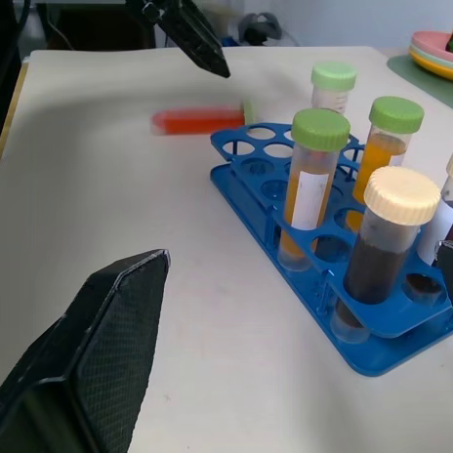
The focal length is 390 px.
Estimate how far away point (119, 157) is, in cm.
38.4
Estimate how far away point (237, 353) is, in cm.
23.6
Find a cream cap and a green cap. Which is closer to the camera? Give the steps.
Cream cap: at (400, 194), depth ≈ 17.6 cm
Green cap: at (319, 129), depth ≈ 21.9 cm
Compare the depths: 17.6 < 21.9
Answer: cream cap
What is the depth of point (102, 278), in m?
0.07
